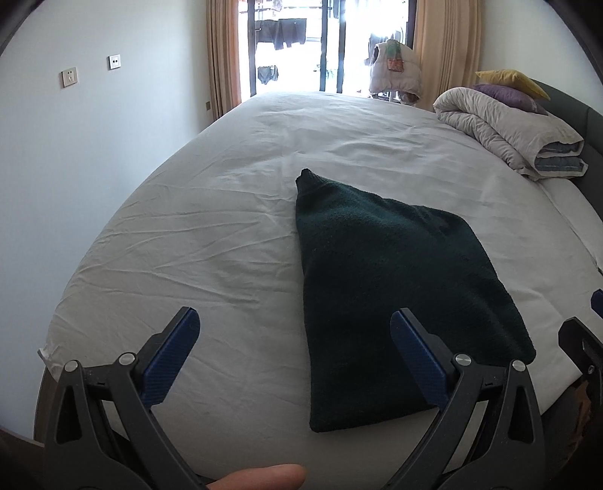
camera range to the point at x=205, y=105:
191.0 centimeters
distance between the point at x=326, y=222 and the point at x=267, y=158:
27.2 centimeters
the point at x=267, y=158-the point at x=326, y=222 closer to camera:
The point at x=326, y=222
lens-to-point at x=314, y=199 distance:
33.7 centimeters
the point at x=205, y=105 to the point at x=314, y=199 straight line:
226.8 centimeters
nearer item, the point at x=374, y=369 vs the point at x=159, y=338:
The point at x=159, y=338
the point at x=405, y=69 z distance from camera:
154.2 centimeters
